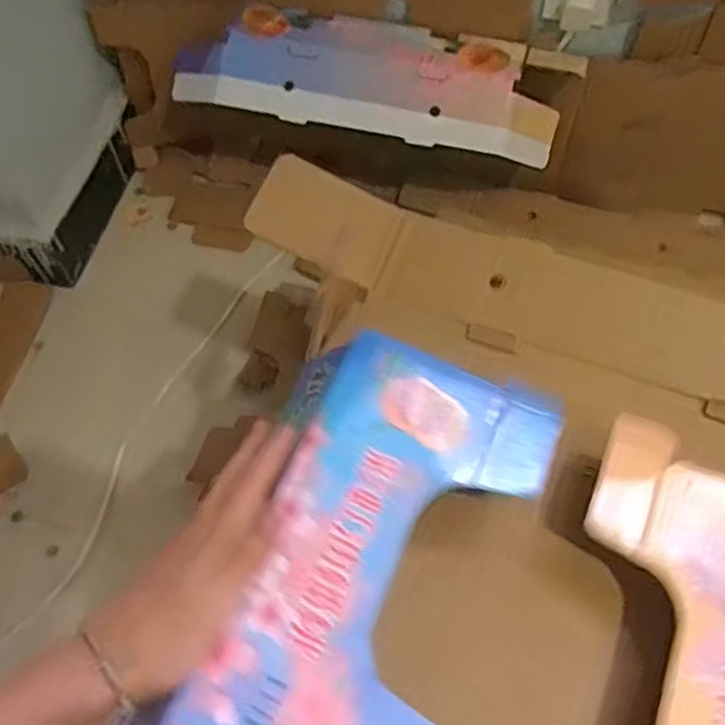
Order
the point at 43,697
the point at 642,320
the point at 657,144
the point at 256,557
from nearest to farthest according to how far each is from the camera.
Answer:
the point at 43,697 < the point at 256,557 < the point at 642,320 < the point at 657,144

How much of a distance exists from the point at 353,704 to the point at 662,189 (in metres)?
0.986

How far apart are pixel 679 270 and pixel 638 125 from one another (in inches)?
8.36

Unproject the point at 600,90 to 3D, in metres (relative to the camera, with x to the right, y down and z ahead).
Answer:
(0.324, -0.369, 1.023)

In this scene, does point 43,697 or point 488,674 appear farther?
point 488,674

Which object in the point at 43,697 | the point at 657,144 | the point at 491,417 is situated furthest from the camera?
the point at 657,144

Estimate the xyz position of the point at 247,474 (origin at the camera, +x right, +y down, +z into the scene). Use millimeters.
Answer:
(-62, 61, 410)

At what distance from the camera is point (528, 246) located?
1.979 feet

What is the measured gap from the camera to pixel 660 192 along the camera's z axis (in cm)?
112.8

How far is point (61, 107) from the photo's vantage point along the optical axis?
110.7 cm

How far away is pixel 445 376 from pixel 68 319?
783 millimetres

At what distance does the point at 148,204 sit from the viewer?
1191 millimetres

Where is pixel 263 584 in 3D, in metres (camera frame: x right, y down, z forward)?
(-0.049, 0.111, 0.376)

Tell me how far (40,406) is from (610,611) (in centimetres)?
80.8

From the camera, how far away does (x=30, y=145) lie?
3.570ft

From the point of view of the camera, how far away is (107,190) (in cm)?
113.9

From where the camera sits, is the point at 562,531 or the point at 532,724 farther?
the point at 562,531

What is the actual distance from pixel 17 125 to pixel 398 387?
88.5 centimetres

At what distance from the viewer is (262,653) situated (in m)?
0.362

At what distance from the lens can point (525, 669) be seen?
419 mm

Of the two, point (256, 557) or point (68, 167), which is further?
point (68, 167)

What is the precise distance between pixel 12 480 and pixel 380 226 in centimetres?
62.0

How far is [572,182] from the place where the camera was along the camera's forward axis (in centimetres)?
111.2
